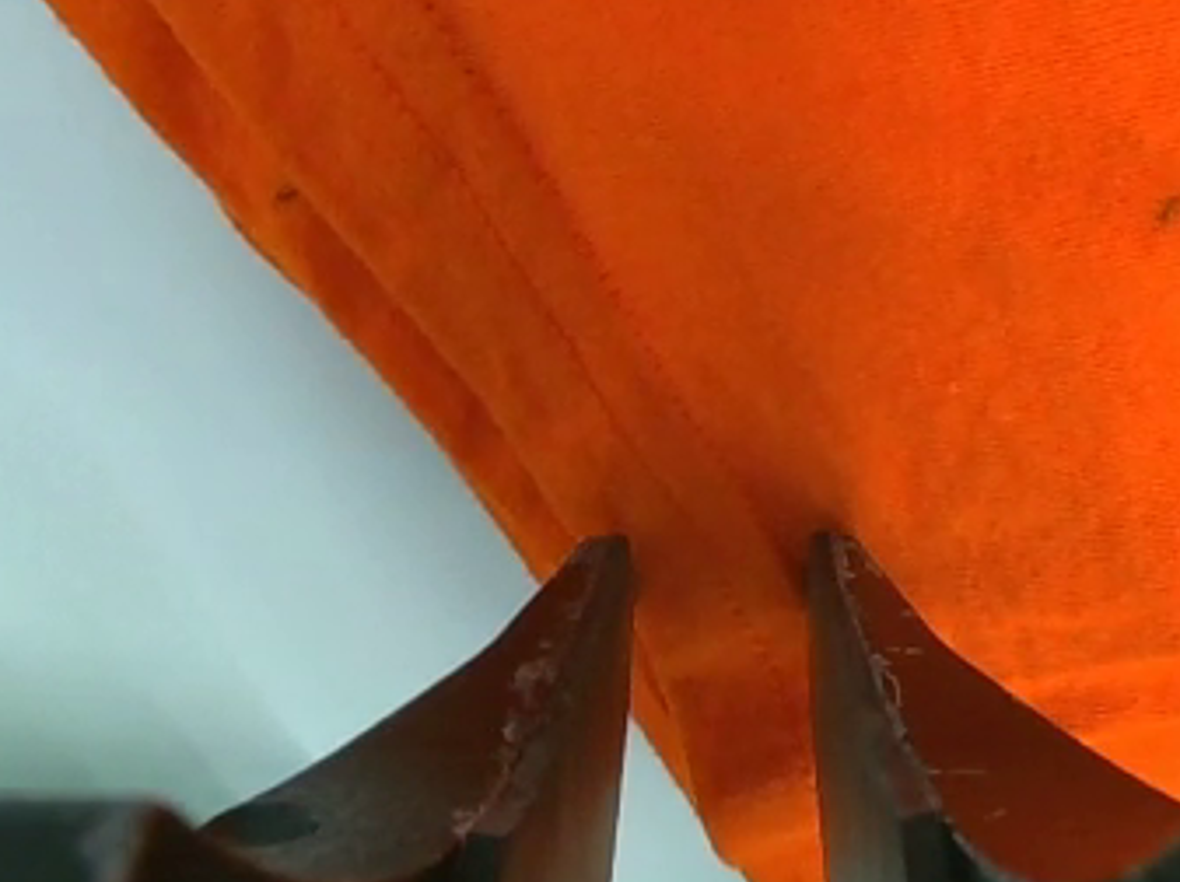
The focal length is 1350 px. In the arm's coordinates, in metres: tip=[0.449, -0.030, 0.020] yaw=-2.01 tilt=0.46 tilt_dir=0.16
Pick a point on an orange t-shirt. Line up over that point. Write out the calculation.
Orange t-shirt: pixel (1101, 78)
Going straight down, the gripper lands at: (722, 519)
Error right in the picture ≈ 0.036 m
Error up in the picture ≈ 0.055 m
Picture right, in the arm's axes = (cos(yaw), sin(yaw)) = (cos(-2.01), sin(-2.01)) = (-0.425, -0.905)
Picture up, in the arm's axes = (-sin(yaw), cos(yaw)) = (0.905, -0.425)
Move = error right × picture right + error up × picture up = 0.036 × (-0.425, -0.905) + 0.055 × (0.905, -0.425) = (0.034, -0.056) m
New position = tip + move = (0.449, -0.030) + (0.034, -0.056) = (0.483, -0.086) m
Length of the move = √(0.034² + (-0.056)²) = 0.066 m
Lined up to begin with (within 0.02 m)? 0.066 ≥ 0.02, so no
